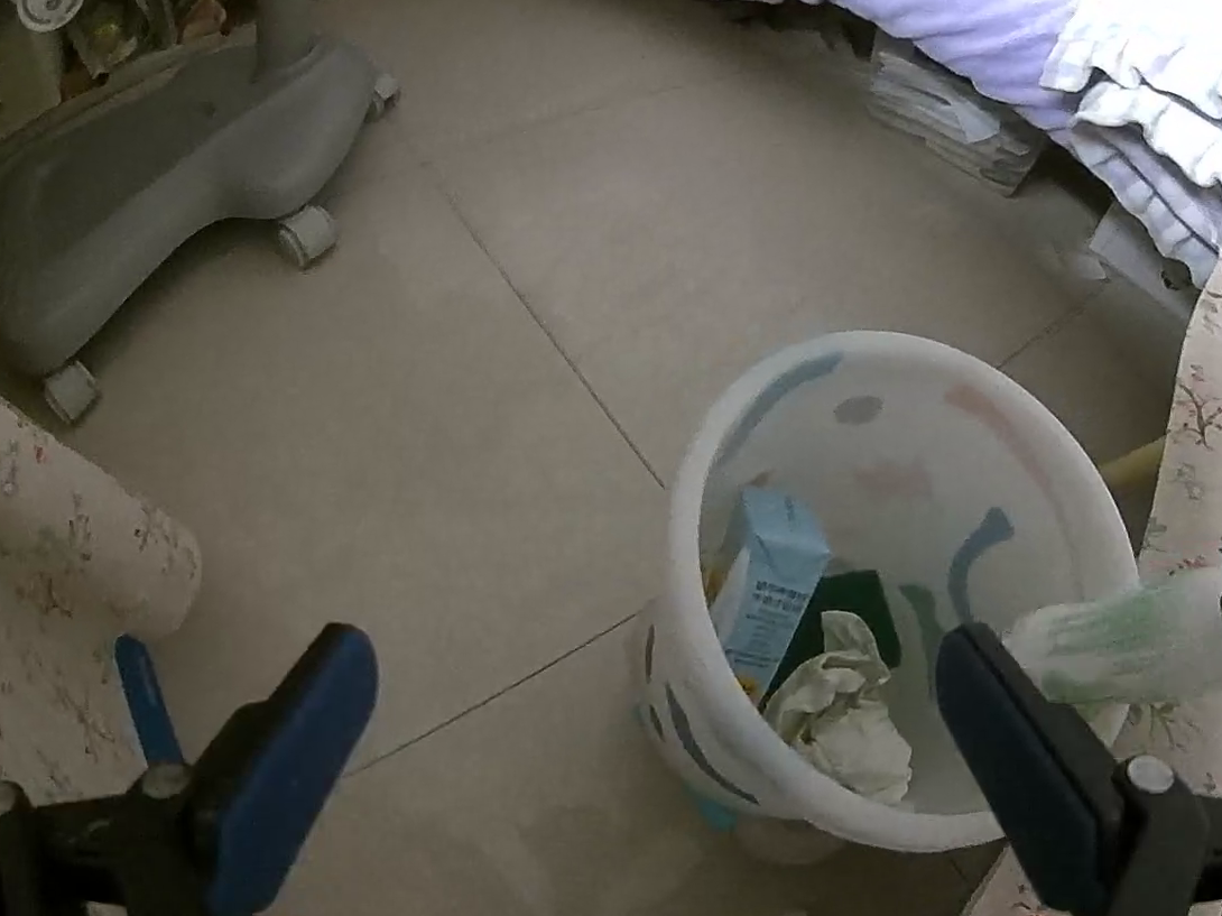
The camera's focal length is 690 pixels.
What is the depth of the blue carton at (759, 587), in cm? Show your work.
Real size ≈ 3.6 cm
Edge pixels: (727, 578), (809, 602)
Size in the image = √((809 − 727)² + (602 − 578)²) = 85 px
Depth = focal length × real size / size in the image = 690 × 3.6 / 85 = 29.2 cm
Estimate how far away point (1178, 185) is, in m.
0.43
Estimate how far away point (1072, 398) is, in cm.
66.7
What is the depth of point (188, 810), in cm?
5.7
